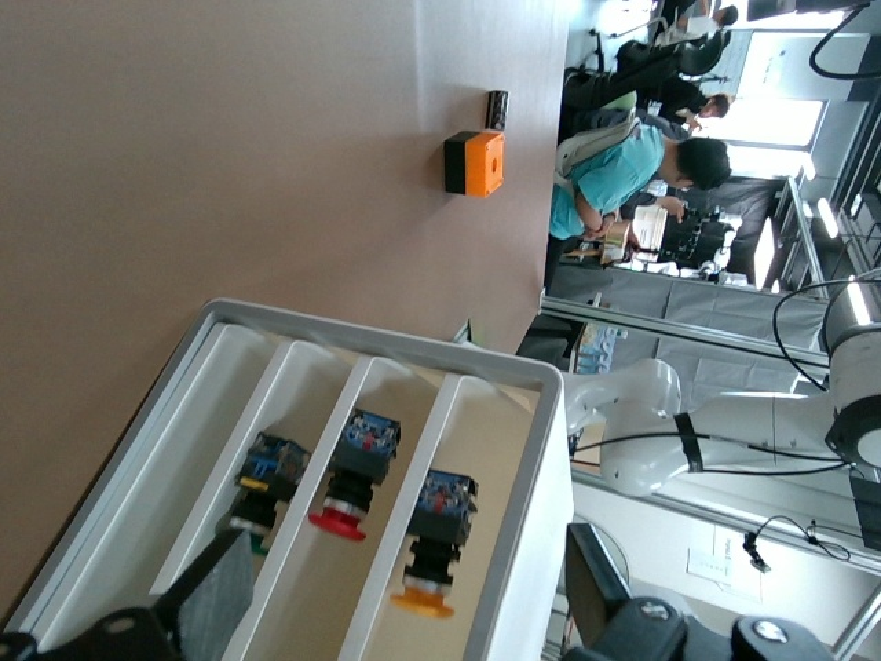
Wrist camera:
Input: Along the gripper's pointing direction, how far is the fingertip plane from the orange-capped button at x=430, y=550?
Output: The orange-capped button at x=430, y=550: 13.7 cm.
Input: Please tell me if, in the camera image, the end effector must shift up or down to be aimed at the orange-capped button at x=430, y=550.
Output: Down, in its own frame.
